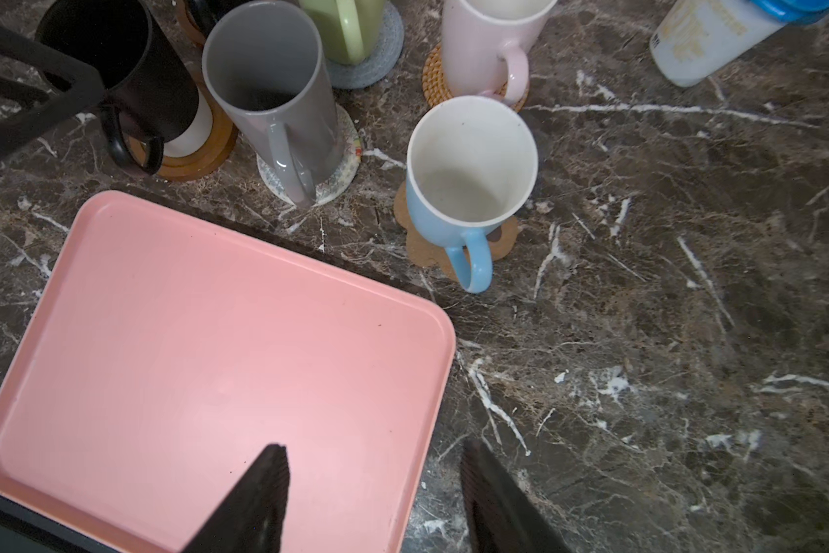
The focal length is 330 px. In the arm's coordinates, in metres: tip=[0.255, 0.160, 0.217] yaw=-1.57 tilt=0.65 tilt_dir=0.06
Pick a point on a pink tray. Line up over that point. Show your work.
Pink tray: pixel (209, 337)
Spot straight below the gripper: (386, 379)
Offset right in the image ≈ -0.166 m
Offset up in the image ≈ 0.034 m
Image right, in the arm's axes = (cos(yaw), sin(yaw)) = (cos(-1.57), sin(-1.57)) = (0.001, -1.000)
Image up, in the arm's axes = (-sin(yaw), cos(yaw)) = (1.000, 0.001)
Move = offset right · image right + offset up · image up = -0.166 · (0.001, -1.000) + 0.034 · (1.000, 0.001) = (0.034, 0.166) m
Target = tip + move = (0.255, 0.160) + (0.034, 0.166) = (0.289, 0.326) m
Length of the move = √(0.034² + 0.166²) = 0.169 m
Lined up before the move (within 0.02 m)? 0.169 ≥ 0.02, so no
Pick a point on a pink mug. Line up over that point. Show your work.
Pink mug: pixel (485, 55)
Spot straight below the gripper: (386, 379)
Offset right in the image ≈ 0.077 m
Offset up in the image ≈ 0.235 m
Image right, in the arm's axes = (cos(yaw), sin(yaw)) = (cos(-1.57), sin(-1.57)) = (0.001, -1.000)
Image up, in the arm's axes = (-sin(yaw), cos(yaw)) = (1.000, 0.001)
Move = offset right · image right + offset up · image up = 0.077 · (0.001, -1.000) + 0.235 · (1.000, 0.001) = (0.235, -0.077) m
Target = tip + move = (0.255, 0.160) + (0.235, -0.077) = (0.490, 0.083) m
Length of the move = √(0.235² + (-0.077)²) = 0.247 m
Lined up before the move (within 0.02 m)? 0.247 ≥ 0.02, so no
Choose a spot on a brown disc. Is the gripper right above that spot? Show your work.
Brown disc: pixel (209, 155)
Spot straight below the gripper: (386, 379)
Offset right in the image ≈ -0.177 m
Offset up in the image ≈ 0.200 m
Image right, in the arm's axes = (cos(yaw), sin(yaw)) = (cos(-1.57), sin(-1.57)) = (0.001, -1.000)
Image up, in the arm's axes = (-sin(yaw), cos(yaw)) = (1.000, 0.001)
Move = offset right · image right + offset up · image up = -0.177 · (0.001, -1.000) + 0.200 · (1.000, 0.001) = (0.200, 0.177) m
Target = tip + move = (0.255, 0.160) + (0.200, 0.177) = (0.455, 0.337) m
Length of the move = √(0.200² + 0.177²) = 0.267 m
Lined up (within 0.02 m)? 0.267 ≥ 0.02, so no
